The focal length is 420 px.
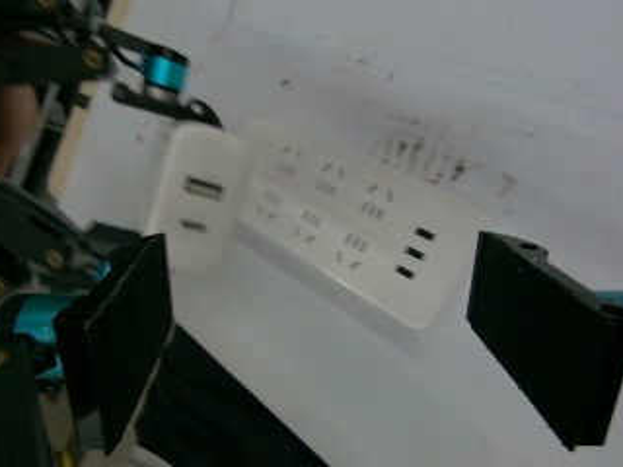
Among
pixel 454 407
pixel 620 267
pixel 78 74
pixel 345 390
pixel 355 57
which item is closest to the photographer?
pixel 78 74

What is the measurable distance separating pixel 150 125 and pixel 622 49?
0.430 metres

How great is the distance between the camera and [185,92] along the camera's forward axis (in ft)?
1.496

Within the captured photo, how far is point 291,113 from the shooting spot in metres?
0.379

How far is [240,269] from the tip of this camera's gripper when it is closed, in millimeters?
281

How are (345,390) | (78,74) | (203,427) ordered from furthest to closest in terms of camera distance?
1. (203,427)
2. (345,390)
3. (78,74)

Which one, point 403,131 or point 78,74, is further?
point 403,131

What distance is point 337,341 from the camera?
0.334 m

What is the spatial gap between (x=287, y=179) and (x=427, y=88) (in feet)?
0.413

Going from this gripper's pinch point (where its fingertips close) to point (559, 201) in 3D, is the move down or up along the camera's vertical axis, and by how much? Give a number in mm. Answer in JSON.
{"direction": "up", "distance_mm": 26}

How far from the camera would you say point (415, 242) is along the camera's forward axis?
28.4 cm

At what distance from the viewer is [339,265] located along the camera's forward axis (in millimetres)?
309

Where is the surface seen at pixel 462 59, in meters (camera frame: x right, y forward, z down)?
(0.108, 0.315, -0.126)

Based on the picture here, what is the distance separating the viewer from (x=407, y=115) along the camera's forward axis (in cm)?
32.9

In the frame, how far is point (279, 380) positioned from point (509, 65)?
11.53 inches

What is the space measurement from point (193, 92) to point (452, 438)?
0.398 m

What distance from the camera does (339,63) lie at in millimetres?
362

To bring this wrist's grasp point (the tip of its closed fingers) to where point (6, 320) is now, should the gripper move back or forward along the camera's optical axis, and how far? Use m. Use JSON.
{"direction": "back", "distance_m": 0.045}

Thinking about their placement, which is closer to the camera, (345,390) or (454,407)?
(454,407)

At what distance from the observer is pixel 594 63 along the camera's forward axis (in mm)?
275

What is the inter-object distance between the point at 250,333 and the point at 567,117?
11.20 inches

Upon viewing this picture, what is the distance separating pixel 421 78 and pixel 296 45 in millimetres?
125

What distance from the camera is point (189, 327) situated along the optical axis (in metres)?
0.407

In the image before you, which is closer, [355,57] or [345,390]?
[345,390]

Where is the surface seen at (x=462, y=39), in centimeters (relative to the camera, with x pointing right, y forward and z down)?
(10.9, 31.7, -14.1)

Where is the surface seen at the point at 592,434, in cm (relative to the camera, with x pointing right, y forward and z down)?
(4.7, 7.5, 3.4)

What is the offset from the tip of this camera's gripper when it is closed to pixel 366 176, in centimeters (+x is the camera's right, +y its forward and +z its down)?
(4.0, 19.6, -4.8)
